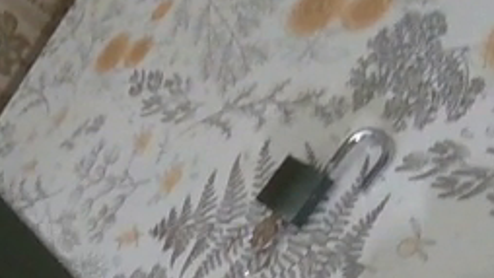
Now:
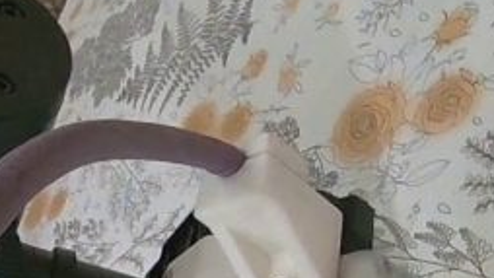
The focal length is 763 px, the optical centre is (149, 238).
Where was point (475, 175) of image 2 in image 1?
out of view
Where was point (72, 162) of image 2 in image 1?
moved
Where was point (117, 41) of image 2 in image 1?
out of view
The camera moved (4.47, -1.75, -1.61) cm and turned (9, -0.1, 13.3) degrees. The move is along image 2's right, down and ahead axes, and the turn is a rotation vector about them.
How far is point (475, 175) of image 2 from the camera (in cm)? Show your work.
Match in image 1: out of view, so can't triangulate
Depth by eye ≈ 28.3 cm
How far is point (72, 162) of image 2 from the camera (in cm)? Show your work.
Match in image 1: it moved, so can't triangulate
Depth by eye ≈ 12.6 cm
